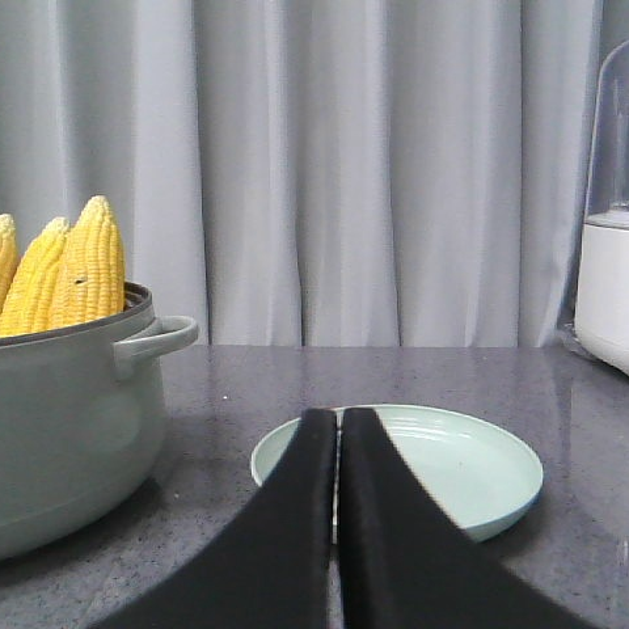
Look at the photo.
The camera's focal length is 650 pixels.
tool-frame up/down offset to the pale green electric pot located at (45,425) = 13 cm down
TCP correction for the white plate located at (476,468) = 10 cm right, then 21 cm down
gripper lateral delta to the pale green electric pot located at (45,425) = 16 cm left
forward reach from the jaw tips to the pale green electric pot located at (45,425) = 21 cm
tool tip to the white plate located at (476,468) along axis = 28 cm
